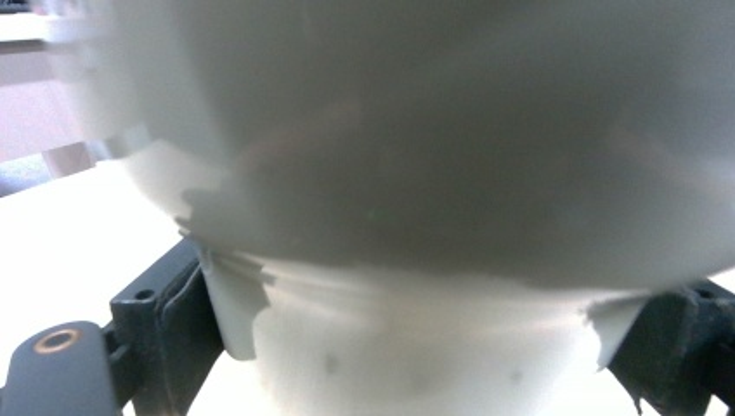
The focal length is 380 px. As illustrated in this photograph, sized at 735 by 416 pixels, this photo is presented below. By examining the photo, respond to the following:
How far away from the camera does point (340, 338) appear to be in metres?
0.063

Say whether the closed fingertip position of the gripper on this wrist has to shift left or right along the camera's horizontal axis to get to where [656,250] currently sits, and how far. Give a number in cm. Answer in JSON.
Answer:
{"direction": "right", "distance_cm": 3.2}

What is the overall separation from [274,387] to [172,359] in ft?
0.065

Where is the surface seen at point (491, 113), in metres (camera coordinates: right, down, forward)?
(0.014, -0.011, 0.043)

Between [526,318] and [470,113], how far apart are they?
0.036 meters

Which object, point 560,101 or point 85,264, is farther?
point 85,264

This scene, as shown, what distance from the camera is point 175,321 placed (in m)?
0.068

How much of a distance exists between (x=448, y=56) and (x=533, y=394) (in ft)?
0.204

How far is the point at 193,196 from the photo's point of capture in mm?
59

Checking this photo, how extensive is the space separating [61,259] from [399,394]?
0.327m

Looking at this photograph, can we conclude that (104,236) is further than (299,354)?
Yes

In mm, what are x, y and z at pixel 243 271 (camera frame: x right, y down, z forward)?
(-21, 11, 64)

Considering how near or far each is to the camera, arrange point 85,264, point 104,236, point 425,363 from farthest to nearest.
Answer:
1. point 104,236
2. point 85,264
3. point 425,363

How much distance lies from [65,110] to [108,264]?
1473 millimetres

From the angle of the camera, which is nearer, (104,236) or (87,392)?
(87,392)

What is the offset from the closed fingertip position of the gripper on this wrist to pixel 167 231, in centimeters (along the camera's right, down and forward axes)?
(-18.2, 1.2, 20.9)

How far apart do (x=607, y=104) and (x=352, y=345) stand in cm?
5.1

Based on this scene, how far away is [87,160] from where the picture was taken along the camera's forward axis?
1536 mm

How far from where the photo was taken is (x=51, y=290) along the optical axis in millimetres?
256

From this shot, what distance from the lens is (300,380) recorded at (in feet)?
0.230

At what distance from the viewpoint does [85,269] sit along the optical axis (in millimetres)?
277

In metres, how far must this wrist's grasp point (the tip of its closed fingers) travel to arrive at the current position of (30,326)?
0.252

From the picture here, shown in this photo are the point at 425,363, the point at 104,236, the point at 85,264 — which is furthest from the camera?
the point at 104,236

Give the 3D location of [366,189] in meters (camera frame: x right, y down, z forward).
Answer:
(0.000, -0.002, 0.049)

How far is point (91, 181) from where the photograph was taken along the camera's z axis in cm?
40.6

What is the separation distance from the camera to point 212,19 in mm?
45

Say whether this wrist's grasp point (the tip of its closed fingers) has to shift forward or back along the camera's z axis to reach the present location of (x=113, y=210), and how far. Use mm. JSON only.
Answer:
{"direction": "forward", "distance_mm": 239}
